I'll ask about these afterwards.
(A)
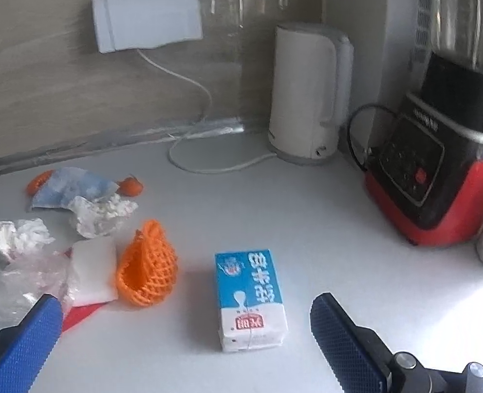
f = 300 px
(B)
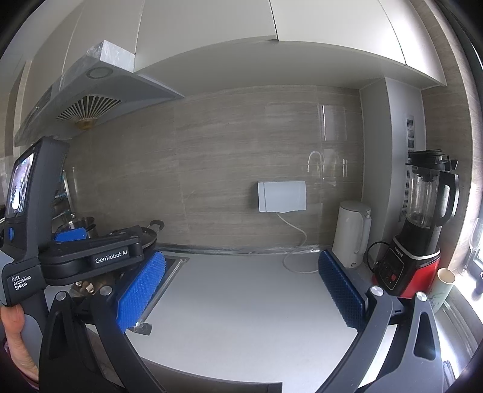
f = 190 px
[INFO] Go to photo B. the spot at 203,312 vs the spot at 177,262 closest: spot at 203,312
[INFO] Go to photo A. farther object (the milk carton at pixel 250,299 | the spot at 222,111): spot at 222,111
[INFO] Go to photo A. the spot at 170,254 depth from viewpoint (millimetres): 337
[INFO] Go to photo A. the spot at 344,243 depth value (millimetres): 411
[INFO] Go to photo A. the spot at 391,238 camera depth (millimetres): 420
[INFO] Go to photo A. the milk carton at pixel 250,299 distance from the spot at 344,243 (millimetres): 191
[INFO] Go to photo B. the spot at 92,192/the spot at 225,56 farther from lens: spot at 92,192
